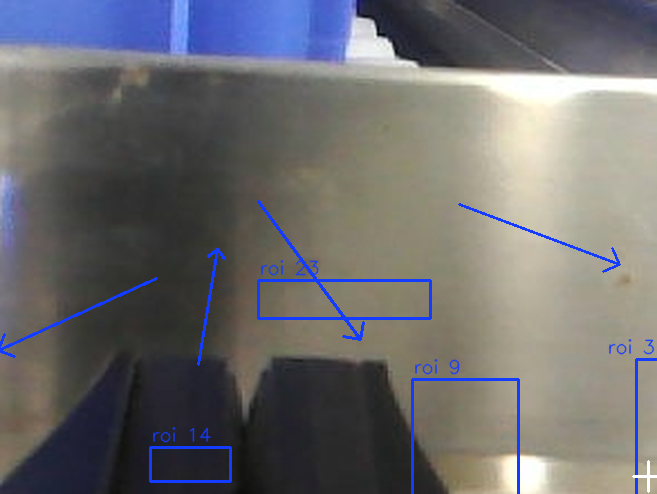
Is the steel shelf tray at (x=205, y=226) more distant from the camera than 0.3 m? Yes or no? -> no
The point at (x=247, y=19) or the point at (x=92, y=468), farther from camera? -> the point at (x=247, y=19)
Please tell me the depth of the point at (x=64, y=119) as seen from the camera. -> roughly 0.168 m
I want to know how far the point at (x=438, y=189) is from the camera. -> roughly 0.184 m
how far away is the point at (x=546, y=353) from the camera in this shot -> roughly 0.198 m
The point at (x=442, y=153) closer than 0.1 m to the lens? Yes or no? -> no
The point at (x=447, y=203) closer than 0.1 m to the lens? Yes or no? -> no
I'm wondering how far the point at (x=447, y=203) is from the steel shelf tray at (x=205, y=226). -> roughly 0.040 m
